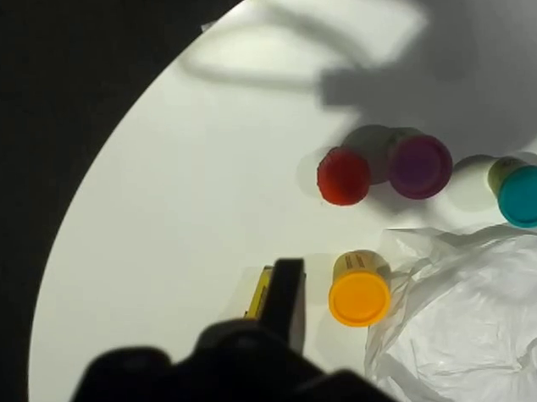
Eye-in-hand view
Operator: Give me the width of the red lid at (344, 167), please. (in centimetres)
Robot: The red lid at (344, 167) has a width of 4.4 centimetres.
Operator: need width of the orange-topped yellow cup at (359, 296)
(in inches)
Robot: The orange-topped yellow cup at (359, 296) has a width of 1.8 inches.
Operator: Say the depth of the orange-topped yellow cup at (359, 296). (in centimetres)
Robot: From the lens, the orange-topped yellow cup at (359, 296) is about 49.9 centimetres away.
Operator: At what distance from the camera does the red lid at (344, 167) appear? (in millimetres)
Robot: The red lid at (344, 167) is at a depth of 491 millimetres.
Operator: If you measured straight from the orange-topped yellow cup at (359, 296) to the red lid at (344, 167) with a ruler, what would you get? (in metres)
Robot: The distance separating the orange-topped yellow cup at (359, 296) and the red lid at (344, 167) is roughly 0.104 metres.
